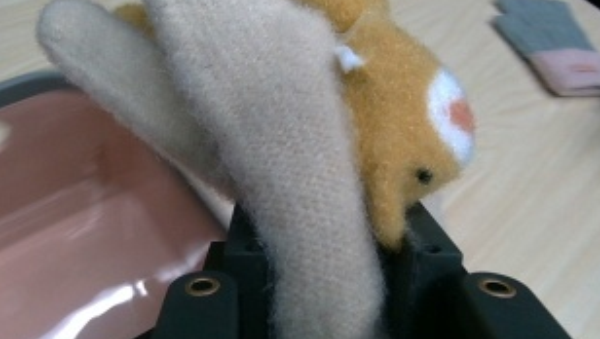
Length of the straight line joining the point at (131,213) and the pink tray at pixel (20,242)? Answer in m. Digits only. 0.066
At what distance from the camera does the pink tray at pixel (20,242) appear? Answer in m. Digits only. 0.247
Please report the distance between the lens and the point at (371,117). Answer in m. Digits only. 0.084
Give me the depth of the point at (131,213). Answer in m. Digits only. 0.271
